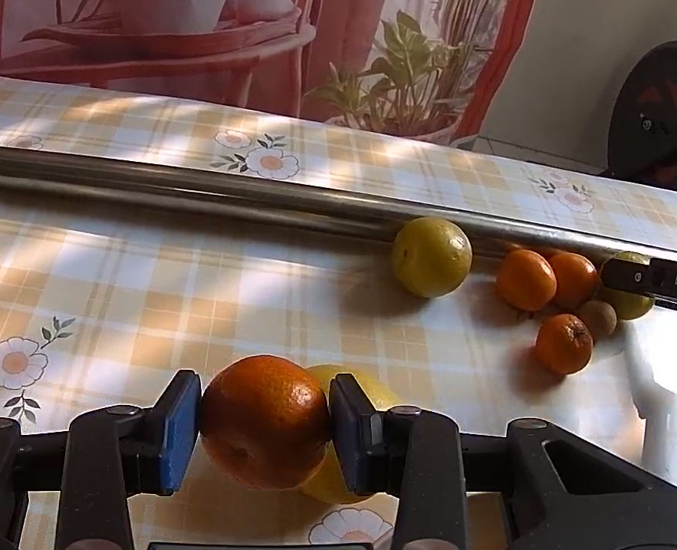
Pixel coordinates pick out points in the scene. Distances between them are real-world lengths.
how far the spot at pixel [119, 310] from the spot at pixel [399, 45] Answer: About 70.2 centimetres.
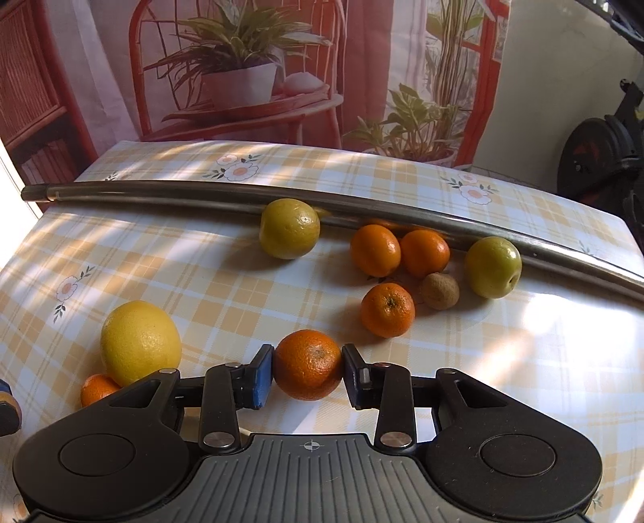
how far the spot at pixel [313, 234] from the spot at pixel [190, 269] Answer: About 10.9 centimetres.
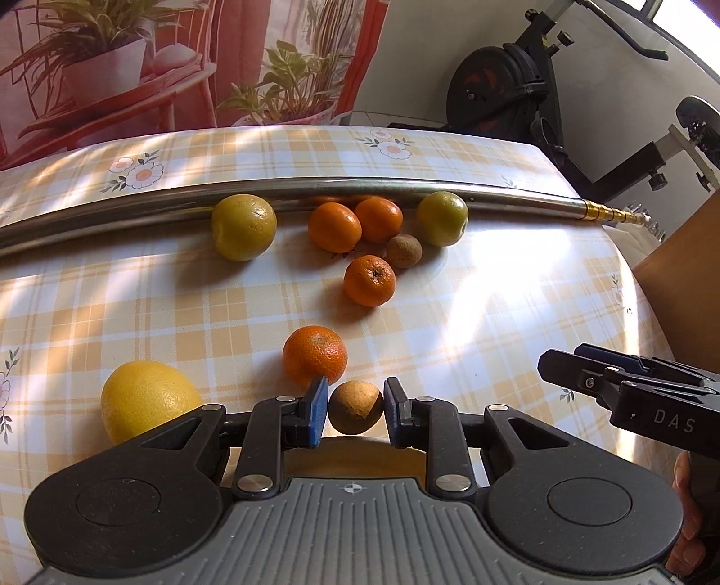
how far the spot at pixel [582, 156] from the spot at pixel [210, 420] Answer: About 130.4 centimetres.
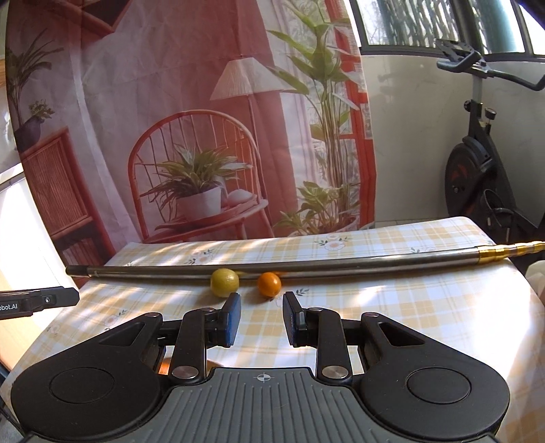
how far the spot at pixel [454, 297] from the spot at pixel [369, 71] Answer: About 126.4 centimetres.
